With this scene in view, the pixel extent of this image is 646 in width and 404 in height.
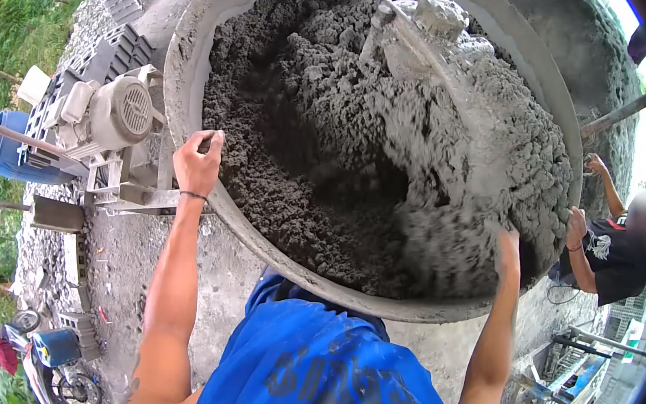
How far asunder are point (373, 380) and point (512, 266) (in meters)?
0.354

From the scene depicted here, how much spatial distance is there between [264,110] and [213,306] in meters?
1.246

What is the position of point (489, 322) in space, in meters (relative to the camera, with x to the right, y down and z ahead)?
(0.321, 0.221, 0.359)

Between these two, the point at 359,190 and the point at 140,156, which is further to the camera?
the point at 140,156

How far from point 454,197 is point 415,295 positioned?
0.284 meters

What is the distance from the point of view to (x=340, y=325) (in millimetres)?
313

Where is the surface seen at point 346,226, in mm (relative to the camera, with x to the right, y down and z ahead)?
(62, 65, 667)

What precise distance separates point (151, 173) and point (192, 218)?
101.6cm

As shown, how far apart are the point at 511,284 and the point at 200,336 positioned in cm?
170.4

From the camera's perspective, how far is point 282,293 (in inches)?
18.71

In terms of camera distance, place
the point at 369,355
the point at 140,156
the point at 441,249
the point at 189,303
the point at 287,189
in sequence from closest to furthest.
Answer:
the point at 369,355 → the point at 189,303 → the point at 441,249 → the point at 287,189 → the point at 140,156

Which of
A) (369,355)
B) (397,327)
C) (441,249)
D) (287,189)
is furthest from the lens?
(397,327)

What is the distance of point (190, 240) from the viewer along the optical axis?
1.161 feet

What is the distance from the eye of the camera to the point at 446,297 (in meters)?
0.559

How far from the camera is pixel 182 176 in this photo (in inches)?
13.93

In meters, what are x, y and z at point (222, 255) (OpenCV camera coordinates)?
(-0.610, 0.328, 1.431)

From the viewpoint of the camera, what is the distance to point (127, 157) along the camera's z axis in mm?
775

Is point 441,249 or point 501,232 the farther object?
point 441,249

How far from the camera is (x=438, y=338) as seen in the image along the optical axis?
1.477 m

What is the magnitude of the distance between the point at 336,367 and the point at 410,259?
430mm

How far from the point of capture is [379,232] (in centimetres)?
66.0

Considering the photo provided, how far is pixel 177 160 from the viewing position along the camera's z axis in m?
0.347

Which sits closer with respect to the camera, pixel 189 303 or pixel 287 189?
pixel 189 303
